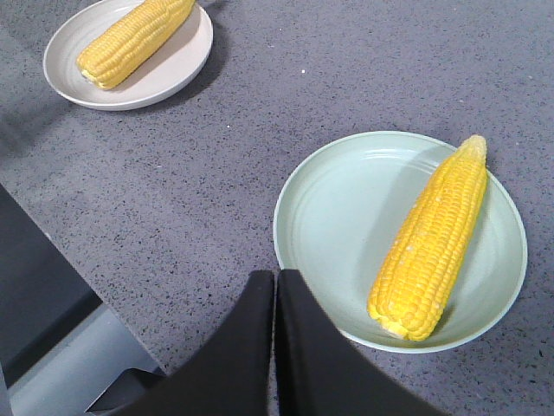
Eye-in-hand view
What's the camera depth reading for the point at (429, 123), in cm?
=> Roughly 42.7 cm from the viewpoint.
Please give distance of the point at (82, 225) from the plate at (329, 217). Report lengths in cm.
=> Around 22.4 cm, point to point.
Roughly how far is the point at (270, 281) from the cob at (433, 238) in the actual scene, in cm?
=> Close to 22.9 cm.
How far apart are the point at (464, 354) and the point at (414, 236) in real space, point to point, in cm?
=> I'd say 9.1 cm.
In this image, which is closer: the cob at (433, 238) or the plate at (329, 217)?
=> The cob is nearer.
Tell which is farther away: the point at (464, 354) or the point at (274, 45).
=> It would be the point at (274, 45).
How far off is the point at (454, 16) from the point at (274, 45), in cm?
=> It's about 21.5 cm.
